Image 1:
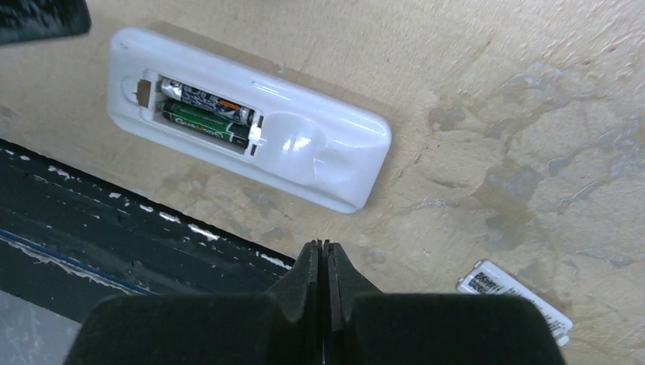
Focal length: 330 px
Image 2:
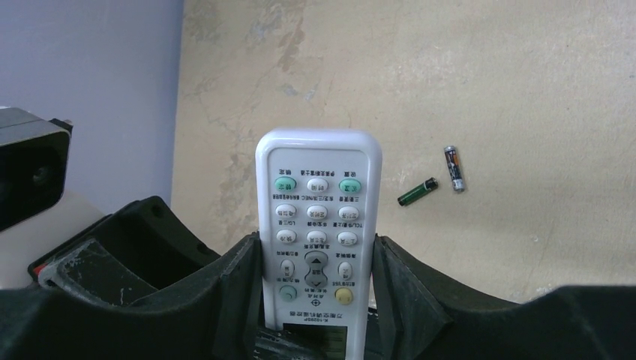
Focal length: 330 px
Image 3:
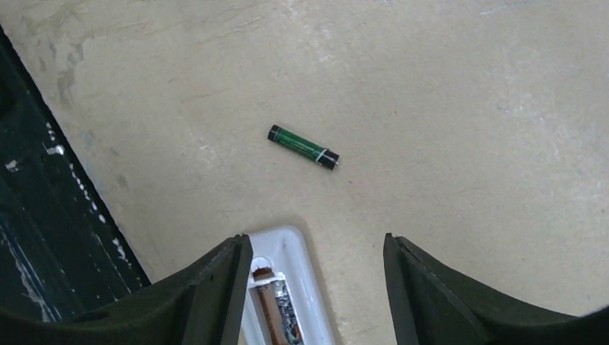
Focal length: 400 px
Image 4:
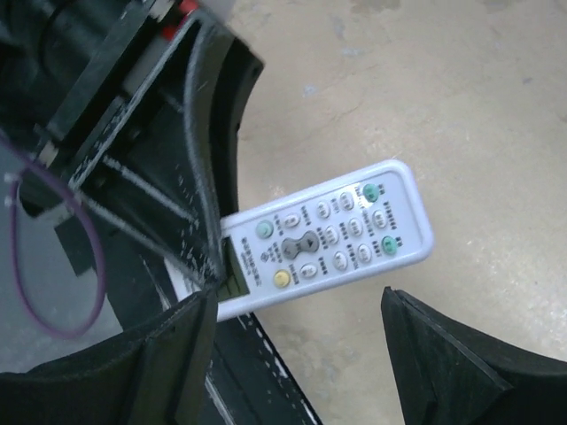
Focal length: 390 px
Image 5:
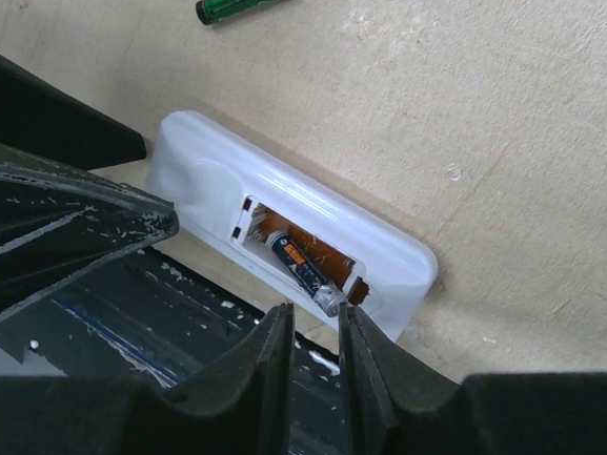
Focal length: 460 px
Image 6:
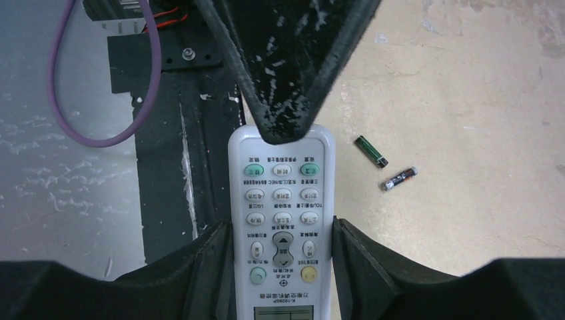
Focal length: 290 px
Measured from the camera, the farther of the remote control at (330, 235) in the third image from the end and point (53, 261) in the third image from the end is point (53, 261) in the third image from the end.
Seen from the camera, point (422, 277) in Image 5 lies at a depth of 16 cm.
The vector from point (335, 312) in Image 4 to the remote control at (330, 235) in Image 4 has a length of 20 cm.
